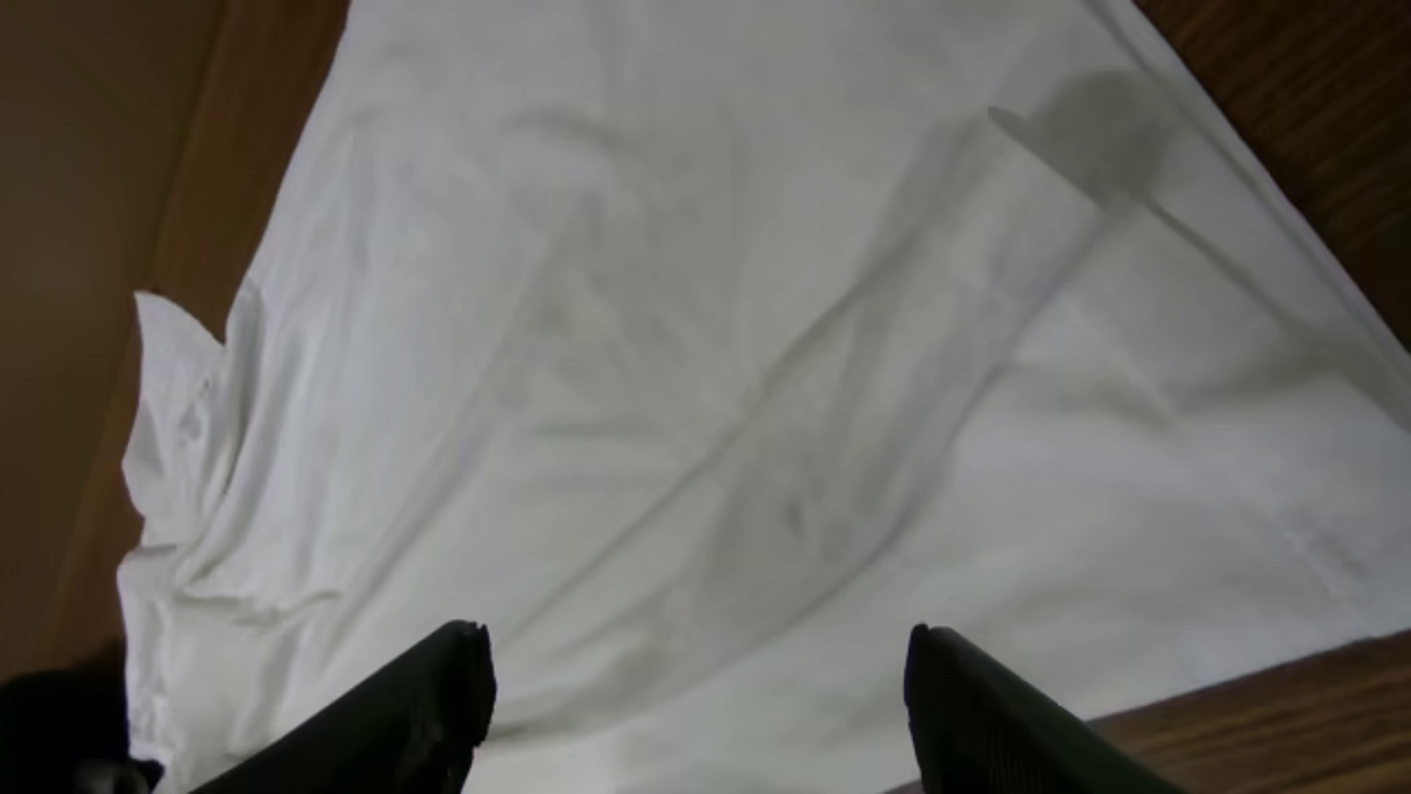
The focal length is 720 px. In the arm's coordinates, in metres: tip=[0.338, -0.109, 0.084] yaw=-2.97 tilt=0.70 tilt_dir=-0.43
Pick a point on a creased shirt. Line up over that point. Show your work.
Creased shirt: at (660, 331)
Where the gripper would land: (926, 523)
Offset right in the image ≈ -0.082 m
Offset up in the image ≈ 0.048 m
Image right, in the arm's axes = (cos(yaw), sin(yaw)) = (cos(-2.97), sin(-2.97)) = (-0.985, -0.171)
Image up, in the arm's axes = (-sin(yaw), cos(yaw)) = (0.171, -0.985)
Move = offset right * image right + offset up * image up = -0.082 * (-0.985, -0.171) + 0.048 * (0.171, -0.985) = (0.089, -0.033) m
Goal = tip + move = (0.338, -0.109) + (0.089, -0.033) = (0.427, -0.142) m
Distance to move = sqrt(0.089^2 + (-0.033)^2) = 0.095 m
Lined up already (within 0.02 m)? 0.095 >= 0.02, so no
